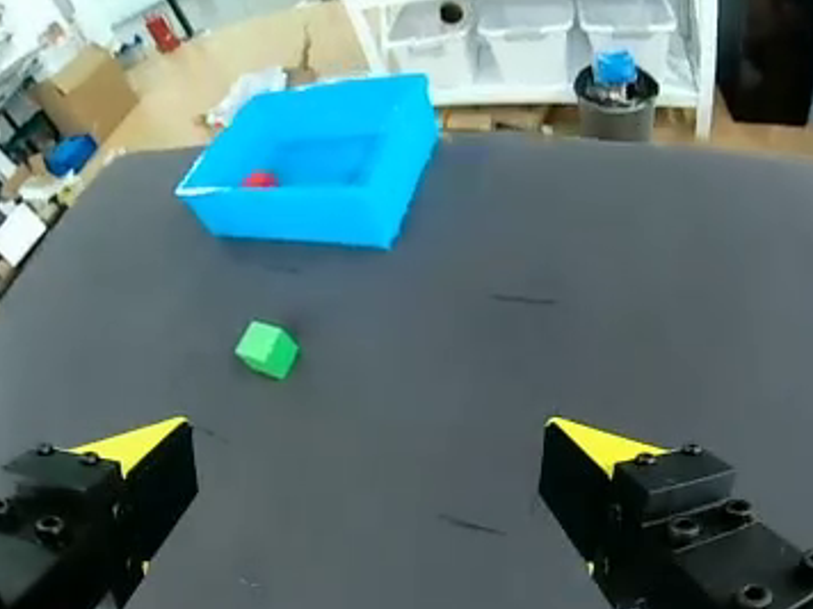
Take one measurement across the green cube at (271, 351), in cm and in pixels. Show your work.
Real span ≈ 4.4 cm
Edges: (240, 338), (293, 360)
Span in the image = √((293 - 240)² + (360 - 338)²) = 57 px
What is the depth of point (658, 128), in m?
1.384
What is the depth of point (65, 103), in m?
2.782
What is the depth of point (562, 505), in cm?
9.4
